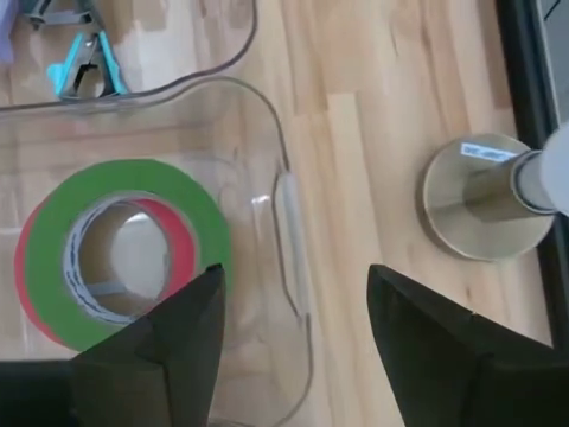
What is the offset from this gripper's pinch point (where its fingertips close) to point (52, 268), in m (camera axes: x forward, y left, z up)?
(0.107, 0.140, -0.013)

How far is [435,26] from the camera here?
1.068ft

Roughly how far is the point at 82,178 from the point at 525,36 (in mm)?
355

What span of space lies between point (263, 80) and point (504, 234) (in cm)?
21.6

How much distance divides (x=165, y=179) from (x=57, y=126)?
0.365 ft

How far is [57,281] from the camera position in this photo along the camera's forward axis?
0.709 feet

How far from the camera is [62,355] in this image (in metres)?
0.261

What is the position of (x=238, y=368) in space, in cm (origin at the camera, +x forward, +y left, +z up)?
(28.0, 3.4, -11.4)

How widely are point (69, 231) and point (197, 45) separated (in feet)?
0.553

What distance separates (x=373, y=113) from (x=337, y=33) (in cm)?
7.1

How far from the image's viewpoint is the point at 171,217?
0.793 feet

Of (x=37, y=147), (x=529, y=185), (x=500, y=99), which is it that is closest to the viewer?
(x=529, y=185)

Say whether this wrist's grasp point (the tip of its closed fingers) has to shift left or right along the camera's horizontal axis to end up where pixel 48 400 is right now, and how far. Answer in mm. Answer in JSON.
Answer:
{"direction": "left", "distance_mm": 26}

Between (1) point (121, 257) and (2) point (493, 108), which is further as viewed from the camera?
(2) point (493, 108)

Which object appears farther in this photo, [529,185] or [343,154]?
[343,154]

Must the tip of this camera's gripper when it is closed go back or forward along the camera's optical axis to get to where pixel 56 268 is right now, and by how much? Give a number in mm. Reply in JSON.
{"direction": "forward", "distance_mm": 107}

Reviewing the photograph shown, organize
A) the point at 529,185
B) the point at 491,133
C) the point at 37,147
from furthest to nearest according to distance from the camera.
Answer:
the point at 491,133, the point at 37,147, the point at 529,185

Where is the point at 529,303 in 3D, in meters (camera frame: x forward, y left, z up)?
(0.321, -0.199, -0.073)

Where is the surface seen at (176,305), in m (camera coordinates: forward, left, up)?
(0.075, 0.022, -0.018)

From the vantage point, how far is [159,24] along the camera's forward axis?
0.946ft

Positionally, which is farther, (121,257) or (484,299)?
(484,299)

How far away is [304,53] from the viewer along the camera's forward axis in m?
0.305

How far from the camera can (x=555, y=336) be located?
32.0 centimetres

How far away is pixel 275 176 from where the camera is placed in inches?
11.61

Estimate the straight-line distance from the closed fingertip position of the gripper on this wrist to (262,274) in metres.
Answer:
0.182

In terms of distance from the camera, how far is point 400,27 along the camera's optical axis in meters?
0.320

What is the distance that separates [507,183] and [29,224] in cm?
28.8
